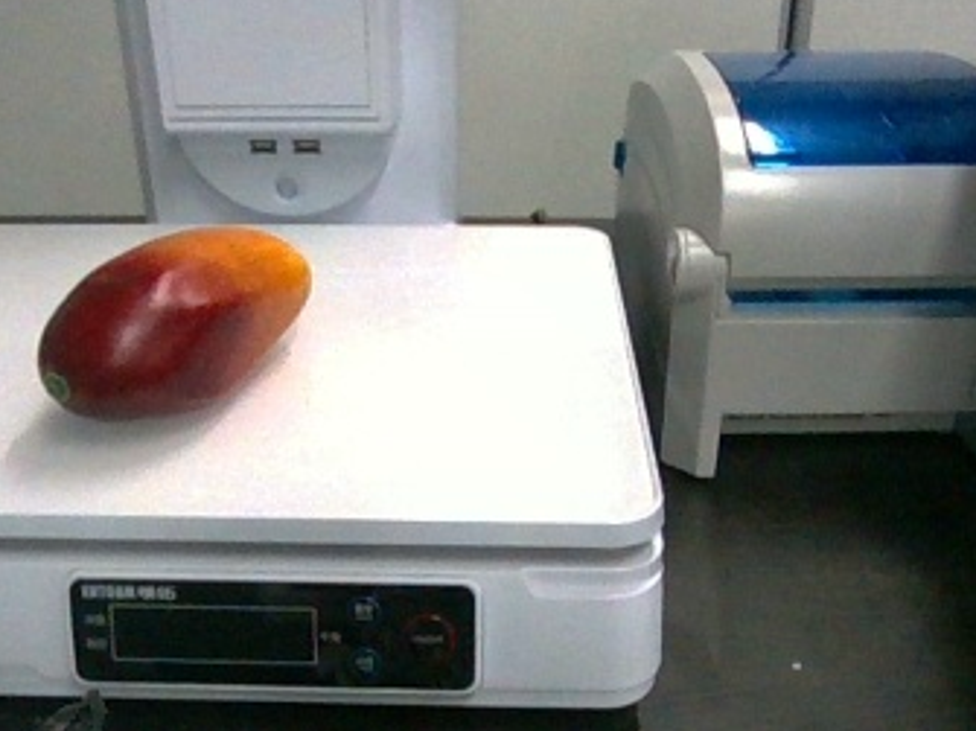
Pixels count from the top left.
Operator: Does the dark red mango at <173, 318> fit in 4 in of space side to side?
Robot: Yes.
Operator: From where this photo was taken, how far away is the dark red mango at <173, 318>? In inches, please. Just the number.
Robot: 15.8
